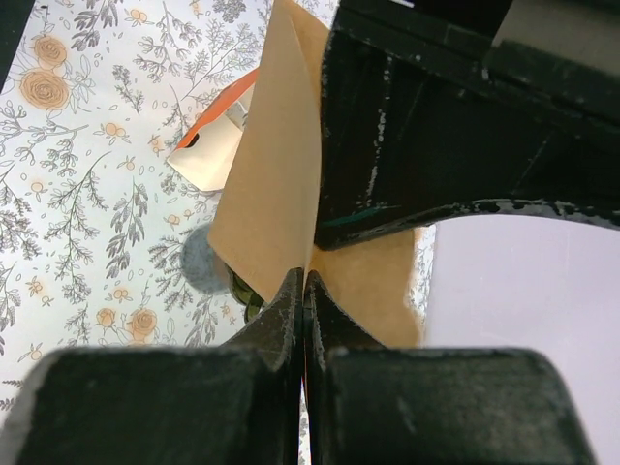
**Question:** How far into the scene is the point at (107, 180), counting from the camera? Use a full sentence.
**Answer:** The distance between the lens and the point at (107, 180) is 40.1 centimeters.

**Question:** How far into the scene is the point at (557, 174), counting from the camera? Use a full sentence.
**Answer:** The distance between the lens and the point at (557, 174) is 8.1 centimeters.

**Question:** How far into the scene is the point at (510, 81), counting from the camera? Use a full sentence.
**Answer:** The distance between the lens and the point at (510, 81) is 7.2 centimeters.

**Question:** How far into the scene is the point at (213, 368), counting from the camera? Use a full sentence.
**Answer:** The distance between the lens and the point at (213, 368) is 3.3 centimeters.

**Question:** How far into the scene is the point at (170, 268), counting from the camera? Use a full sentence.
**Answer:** The distance between the lens and the point at (170, 268) is 43.8 centimeters.

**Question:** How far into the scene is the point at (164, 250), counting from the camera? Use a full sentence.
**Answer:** The distance between the lens and the point at (164, 250) is 43.5 centimeters.

